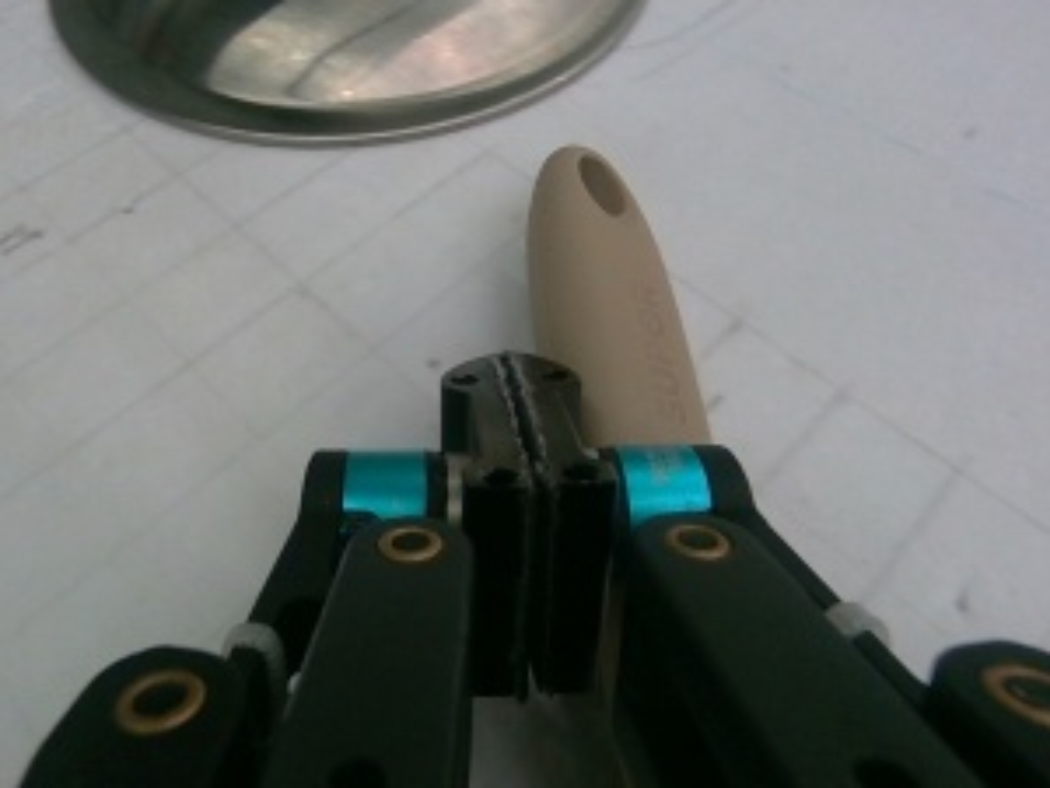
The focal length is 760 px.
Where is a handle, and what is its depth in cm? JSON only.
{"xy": [610, 330], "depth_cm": 9.2}
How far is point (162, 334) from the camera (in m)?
0.129
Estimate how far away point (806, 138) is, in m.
0.150
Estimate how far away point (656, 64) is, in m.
0.163
